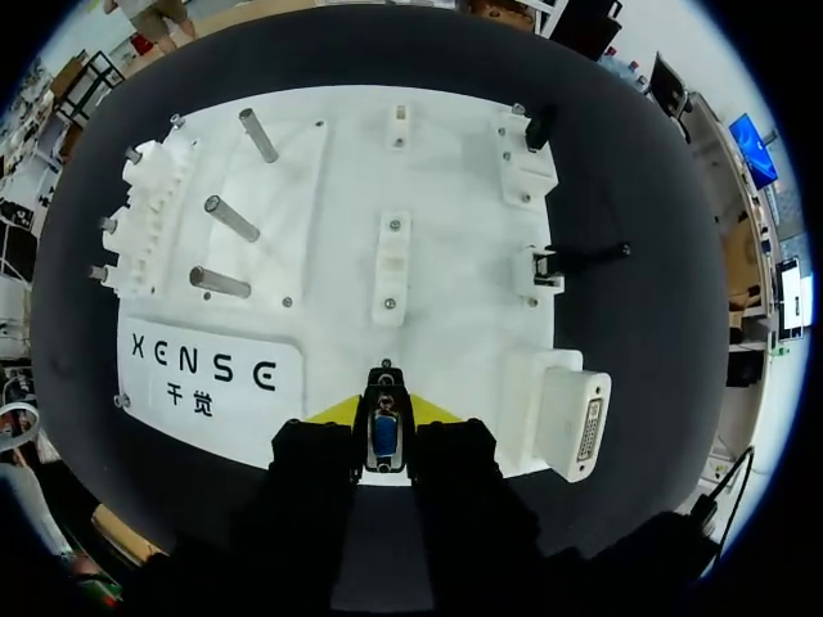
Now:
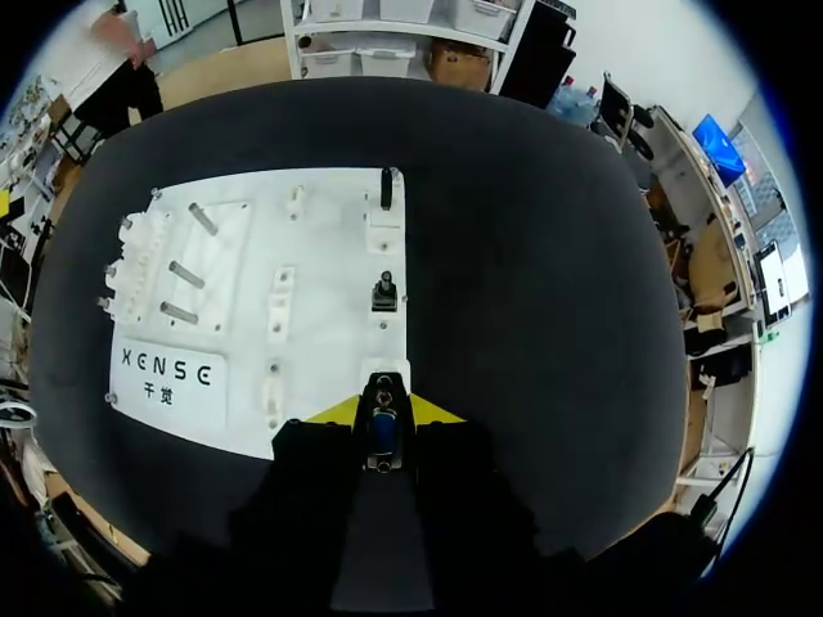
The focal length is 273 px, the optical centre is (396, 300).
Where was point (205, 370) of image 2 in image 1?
[265, 368]
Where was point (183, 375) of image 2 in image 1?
[228, 376]
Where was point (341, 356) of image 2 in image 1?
[480, 344]
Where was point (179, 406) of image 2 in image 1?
[224, 420]
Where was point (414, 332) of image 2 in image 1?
[558, 314]
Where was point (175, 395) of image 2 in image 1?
[216, 403]
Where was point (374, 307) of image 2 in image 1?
[536, 278]
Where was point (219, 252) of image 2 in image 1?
[282, 187]
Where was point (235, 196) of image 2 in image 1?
[303, 112]
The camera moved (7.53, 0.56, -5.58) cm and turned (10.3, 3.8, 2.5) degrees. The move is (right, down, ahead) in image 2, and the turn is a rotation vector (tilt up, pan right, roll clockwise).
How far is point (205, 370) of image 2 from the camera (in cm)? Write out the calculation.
Same point in image 1: (265, 368)
Lens distortion: too large to triangulate
Depth ~ 17.0 cm
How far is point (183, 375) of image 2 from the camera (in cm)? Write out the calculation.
Same point in image 1: (228, 376)
Lens distortion: too large to triangulate
Depth ~ 16.4 cm
